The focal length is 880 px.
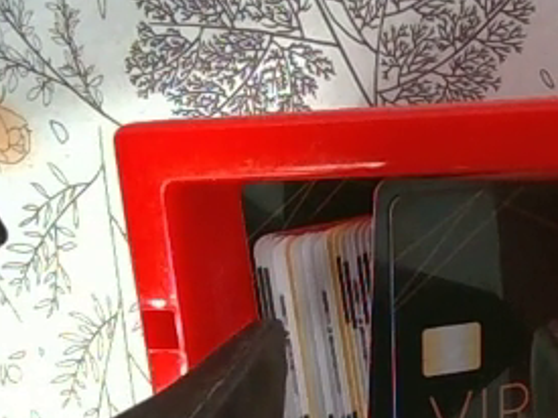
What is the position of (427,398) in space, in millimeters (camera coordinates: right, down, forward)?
(25, 32, 145)

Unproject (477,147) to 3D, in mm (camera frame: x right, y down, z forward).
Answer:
(29, -9, 125)

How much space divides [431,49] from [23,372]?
0.527ft

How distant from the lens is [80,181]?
0.834 feet

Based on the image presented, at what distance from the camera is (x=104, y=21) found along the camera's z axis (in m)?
0.240

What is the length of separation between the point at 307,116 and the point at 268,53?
0.289ft

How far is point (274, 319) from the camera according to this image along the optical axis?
0.146m

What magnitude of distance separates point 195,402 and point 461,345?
0.189ft

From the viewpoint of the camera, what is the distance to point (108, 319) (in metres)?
0.260

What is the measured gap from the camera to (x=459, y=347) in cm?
14.5

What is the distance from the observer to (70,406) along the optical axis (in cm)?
27.3

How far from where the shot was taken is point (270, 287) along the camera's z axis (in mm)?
155

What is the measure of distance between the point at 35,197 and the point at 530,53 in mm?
146

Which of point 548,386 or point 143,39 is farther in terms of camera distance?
point 143,39

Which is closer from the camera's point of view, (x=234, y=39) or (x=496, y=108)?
(x=496, y=108)

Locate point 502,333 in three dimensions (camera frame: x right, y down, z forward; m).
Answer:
(0.038, 0.021, 0.144)

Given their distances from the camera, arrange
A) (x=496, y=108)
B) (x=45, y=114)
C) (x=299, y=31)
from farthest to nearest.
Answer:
1. (x=45, y=114)
2. (x=299, y=31)
3. (x=496, y=108)

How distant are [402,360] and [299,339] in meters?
0.019

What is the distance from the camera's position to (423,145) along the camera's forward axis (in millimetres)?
128

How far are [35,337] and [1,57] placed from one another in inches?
3.22

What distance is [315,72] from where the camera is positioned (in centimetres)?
21.6

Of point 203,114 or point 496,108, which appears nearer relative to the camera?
point 496,108

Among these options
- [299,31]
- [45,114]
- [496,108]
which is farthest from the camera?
[45,114]
